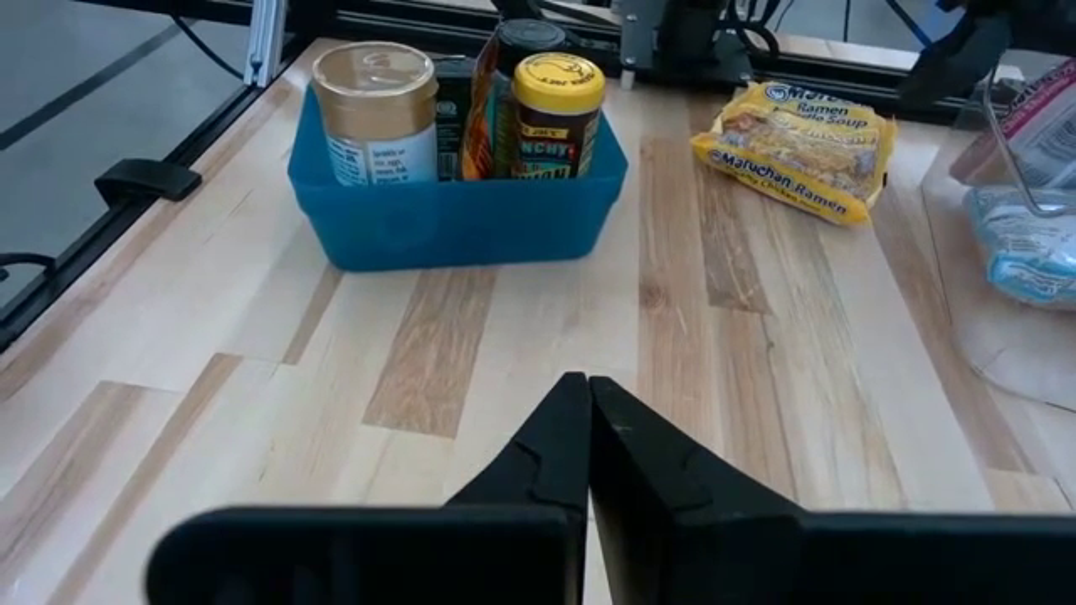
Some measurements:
**Sweeping the yellow lid farther from the yellow ramen pack: fingers go on which side of the yellow lid, left or right, in the camera view?**
right

**If the yellow ramen pack were packed so it is in the same image column as the yellow lid, would that mean pushing it left?**
yes

